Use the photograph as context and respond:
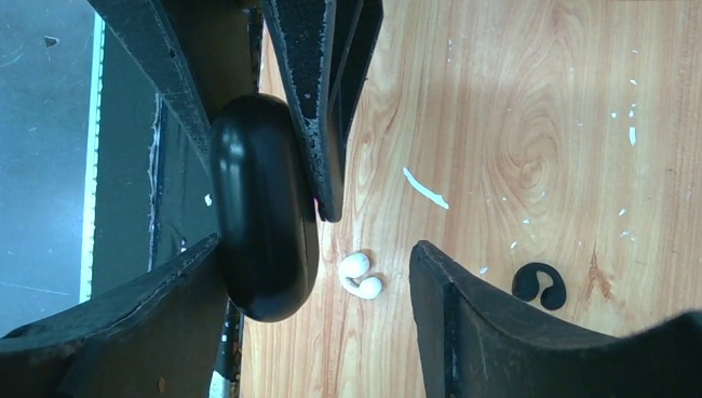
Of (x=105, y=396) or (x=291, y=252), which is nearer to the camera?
(x=105, y=396)

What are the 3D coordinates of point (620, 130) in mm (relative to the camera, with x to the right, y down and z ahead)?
(134, -34, 233)

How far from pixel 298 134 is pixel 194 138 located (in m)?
0.031

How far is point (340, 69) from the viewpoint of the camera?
0.134 meters

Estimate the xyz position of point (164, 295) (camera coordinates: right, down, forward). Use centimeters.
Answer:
(-3.8, 2.0, 9.3)

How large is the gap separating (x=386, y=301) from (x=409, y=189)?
2.62 inches

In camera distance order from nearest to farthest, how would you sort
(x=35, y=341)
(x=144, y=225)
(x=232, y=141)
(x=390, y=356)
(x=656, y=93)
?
(x=35, y=341) < (x=232, y=141) < (x=656, y=93) < (x=390, y=356) < (x=144, y=225)

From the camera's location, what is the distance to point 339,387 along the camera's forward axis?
0.932 ft

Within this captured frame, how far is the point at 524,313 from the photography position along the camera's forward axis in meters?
0.085

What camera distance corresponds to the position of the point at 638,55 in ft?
0.752

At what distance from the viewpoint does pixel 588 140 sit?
0.238 metres

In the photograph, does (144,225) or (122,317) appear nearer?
(122,317)

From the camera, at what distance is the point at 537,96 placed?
0.801 feet

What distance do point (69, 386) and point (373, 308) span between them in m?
0.225

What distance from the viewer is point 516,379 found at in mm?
57

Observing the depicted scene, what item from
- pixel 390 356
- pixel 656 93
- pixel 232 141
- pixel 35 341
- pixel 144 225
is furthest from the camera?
pixel 144 225

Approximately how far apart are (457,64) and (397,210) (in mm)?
88

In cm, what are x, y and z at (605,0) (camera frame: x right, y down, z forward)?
(12.7, -9.9, 23.3)

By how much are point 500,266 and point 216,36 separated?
18.7cm

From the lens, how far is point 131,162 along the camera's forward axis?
1.059 ft

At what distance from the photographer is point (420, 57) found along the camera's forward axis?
0.262 meters

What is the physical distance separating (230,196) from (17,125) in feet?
1.095

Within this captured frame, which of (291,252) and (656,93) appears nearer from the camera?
(291,252)
